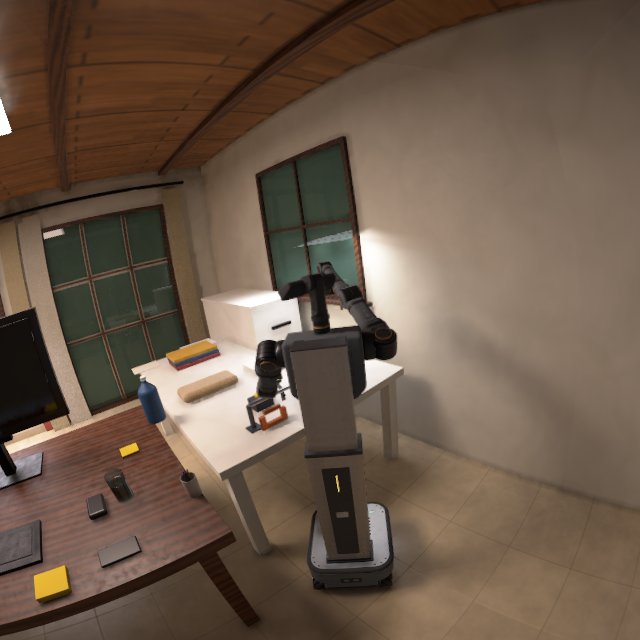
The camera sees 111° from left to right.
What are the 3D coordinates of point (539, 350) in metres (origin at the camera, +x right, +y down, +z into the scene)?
(1.218, 0.169, 1.554)

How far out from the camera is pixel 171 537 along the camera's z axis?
894 millimetres

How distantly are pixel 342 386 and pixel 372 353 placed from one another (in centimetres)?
20.7

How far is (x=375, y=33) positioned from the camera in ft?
4.60

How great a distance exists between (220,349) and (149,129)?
213.4 centimetres

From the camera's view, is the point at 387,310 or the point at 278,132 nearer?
the point at 387,310

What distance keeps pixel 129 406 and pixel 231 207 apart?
2776mm

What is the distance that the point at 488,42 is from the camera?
1.18 metres

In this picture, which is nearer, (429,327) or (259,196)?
(429,327)

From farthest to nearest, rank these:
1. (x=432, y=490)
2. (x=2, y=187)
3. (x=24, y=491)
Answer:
(x=2, y=187)
(x=432, y=490)
(x=24, y=491)

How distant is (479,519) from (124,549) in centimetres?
182.6

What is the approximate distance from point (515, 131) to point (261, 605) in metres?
2.75

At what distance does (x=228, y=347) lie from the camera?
3023 millimetres

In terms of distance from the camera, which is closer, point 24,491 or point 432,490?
point 24,491

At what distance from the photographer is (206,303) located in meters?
3.46

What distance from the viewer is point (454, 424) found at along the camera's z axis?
84.07 inches

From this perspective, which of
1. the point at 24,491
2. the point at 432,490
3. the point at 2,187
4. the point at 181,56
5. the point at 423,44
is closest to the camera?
the point at 24,491

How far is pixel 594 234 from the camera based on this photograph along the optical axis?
116.9cm

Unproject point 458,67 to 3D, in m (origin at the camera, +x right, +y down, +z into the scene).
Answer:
(0.782, -1.427, 1.372)

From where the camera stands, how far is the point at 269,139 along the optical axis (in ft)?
9.16

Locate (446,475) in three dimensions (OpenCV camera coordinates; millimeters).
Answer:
(872, 1072, 1994)

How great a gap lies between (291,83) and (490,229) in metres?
1.77

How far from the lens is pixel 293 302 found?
295.4 cm
